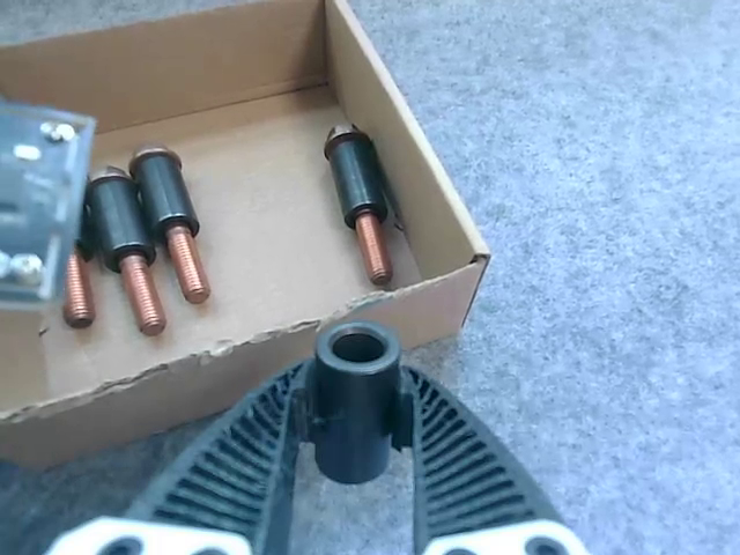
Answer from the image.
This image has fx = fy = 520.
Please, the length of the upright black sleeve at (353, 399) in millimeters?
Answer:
41
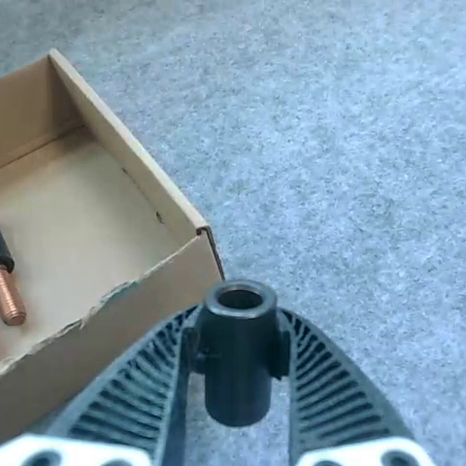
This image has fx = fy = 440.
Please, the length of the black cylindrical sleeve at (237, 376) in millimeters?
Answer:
41
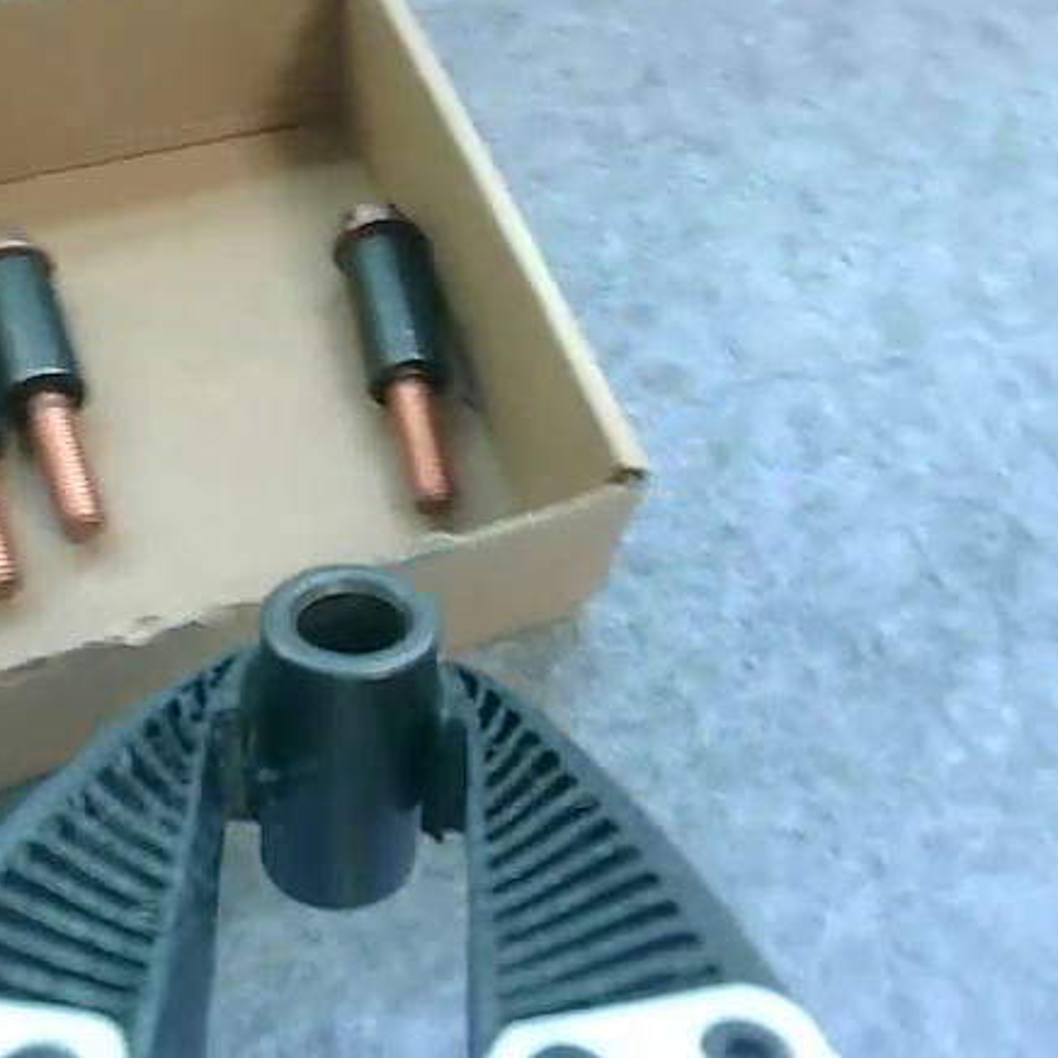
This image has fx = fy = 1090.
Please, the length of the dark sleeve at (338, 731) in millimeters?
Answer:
40
